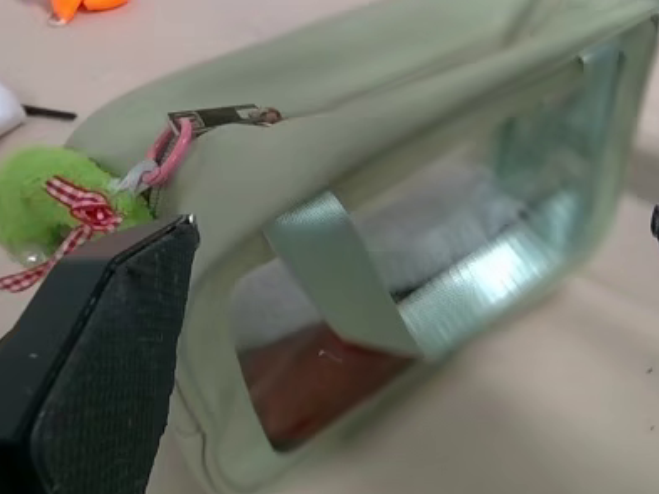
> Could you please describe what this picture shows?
A close-up from a gripper camera shows a zipped case with clear windows and a fuzzy charm attached, lying on a pale surface.
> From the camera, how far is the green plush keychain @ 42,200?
8.4 inches
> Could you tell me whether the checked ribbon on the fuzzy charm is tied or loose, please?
The ribbon is tied in a bow.
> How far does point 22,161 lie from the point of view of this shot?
8.5 inches
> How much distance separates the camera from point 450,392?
12.3 inches
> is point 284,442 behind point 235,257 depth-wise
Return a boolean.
true
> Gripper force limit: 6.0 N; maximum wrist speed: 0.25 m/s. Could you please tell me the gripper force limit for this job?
6.0 N
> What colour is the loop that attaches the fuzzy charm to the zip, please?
Pink
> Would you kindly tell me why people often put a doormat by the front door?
A doormat lets people wipe dirt and water off their shoes before coming inside.
